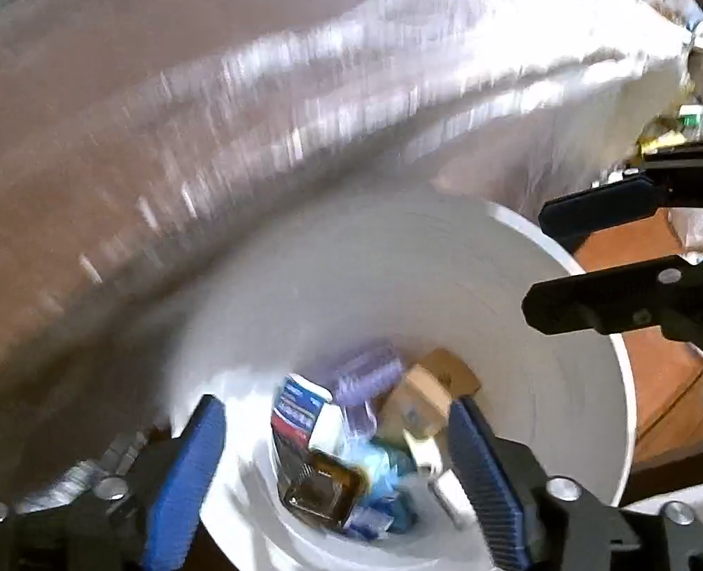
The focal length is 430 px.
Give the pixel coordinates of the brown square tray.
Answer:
(321, 486)

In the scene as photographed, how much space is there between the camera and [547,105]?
0.175 m

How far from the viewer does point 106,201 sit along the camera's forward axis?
0.100 meters

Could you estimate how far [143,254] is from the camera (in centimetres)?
9.4

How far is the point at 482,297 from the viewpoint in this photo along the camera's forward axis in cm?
31.1

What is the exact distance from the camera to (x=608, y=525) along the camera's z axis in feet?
0.193

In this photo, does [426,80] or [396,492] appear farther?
[396,492]

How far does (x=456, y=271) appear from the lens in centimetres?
30.4

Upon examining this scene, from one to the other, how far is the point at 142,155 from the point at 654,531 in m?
0.154

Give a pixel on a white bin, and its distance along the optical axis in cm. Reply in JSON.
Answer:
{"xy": [478, 280], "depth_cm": 30.2}

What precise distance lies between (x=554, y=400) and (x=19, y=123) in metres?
0.364

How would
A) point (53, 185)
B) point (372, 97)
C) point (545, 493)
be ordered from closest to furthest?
point (545, 493) → point (53, 185) → point (372, 97)

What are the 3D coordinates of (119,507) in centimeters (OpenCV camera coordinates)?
(-4.3, 4.1, 6.4)

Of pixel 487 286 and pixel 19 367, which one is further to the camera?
pixel 487 286

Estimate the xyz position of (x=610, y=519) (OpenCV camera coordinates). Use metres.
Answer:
(0.049, 0.043, 0.060)

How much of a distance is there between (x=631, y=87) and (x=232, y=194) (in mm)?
273

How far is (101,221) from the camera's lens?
0.318 feet

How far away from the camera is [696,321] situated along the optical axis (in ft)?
0.282

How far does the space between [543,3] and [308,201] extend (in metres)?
0.226
